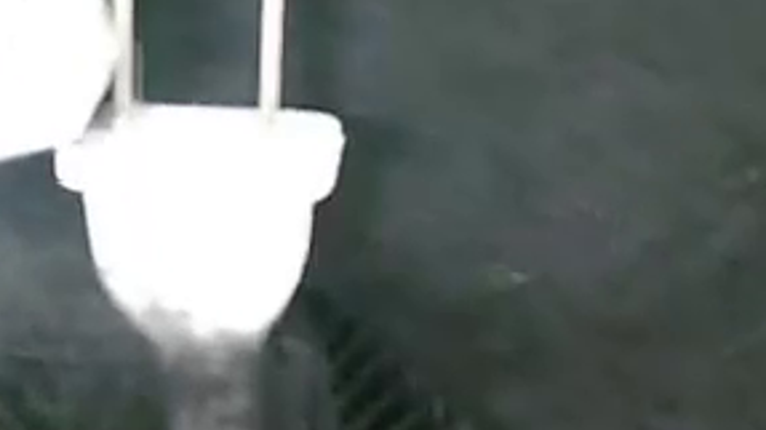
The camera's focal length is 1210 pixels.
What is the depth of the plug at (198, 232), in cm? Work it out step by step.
Actual size ≈ 2.1 cm
Edges: (84, 202), (306, 261)
Size in pixels = sqrt((306 - 84)^2 + (261 - 202)^2) = 230 px
Depth = focal length * actual size / size in pixels = 1210 * 2.1 / 230 = 11.0 cm
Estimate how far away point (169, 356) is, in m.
0.12
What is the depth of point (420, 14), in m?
0.11
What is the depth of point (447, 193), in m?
0.12
